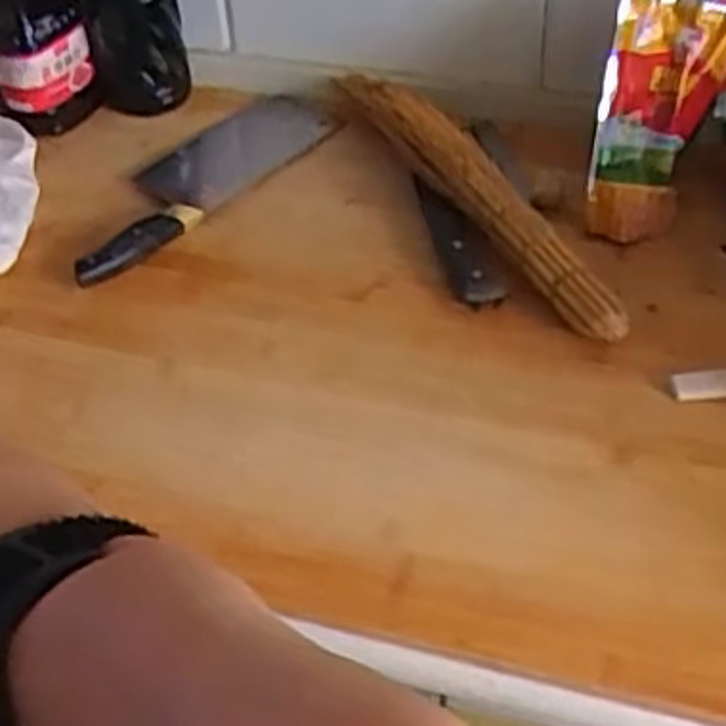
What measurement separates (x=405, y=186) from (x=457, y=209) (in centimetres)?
6.3

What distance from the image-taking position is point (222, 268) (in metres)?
0.917

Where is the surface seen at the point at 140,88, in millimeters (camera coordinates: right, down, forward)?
(-206, -254, 1029)

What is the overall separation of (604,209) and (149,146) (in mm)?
435

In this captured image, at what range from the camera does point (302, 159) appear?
0.992 meters

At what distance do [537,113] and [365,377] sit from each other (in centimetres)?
35.0

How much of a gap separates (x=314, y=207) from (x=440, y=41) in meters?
0.194

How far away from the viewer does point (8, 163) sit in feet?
3.064

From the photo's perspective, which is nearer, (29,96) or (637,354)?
(637,354)

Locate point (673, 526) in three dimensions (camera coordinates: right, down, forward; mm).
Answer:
(196, 103, 712)

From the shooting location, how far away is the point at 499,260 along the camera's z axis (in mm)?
862

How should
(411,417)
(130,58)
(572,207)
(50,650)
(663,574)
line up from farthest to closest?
(130,58) > (572,207) > (411,417) > (663,574) > (50,650)

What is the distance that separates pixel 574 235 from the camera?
0.895 m

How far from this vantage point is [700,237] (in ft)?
2.935

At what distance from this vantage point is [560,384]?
79.0 cm

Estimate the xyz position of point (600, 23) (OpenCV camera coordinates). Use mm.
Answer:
(185, -263, 866)

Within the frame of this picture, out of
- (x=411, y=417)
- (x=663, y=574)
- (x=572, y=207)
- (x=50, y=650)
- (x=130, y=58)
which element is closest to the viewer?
(x=50, y=650)

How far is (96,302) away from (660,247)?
1.478 feet

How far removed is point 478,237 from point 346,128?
0.204 m

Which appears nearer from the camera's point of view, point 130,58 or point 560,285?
point 560,285

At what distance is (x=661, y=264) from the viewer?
2.897 feet

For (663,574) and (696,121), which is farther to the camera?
(696,121)

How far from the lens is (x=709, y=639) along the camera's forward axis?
659mm
